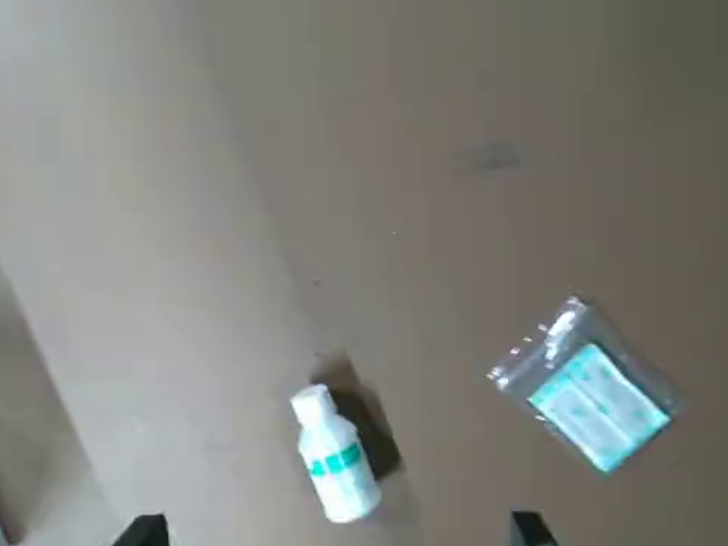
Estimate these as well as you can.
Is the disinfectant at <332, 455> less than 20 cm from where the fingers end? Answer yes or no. No
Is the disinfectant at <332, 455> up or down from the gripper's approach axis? Down
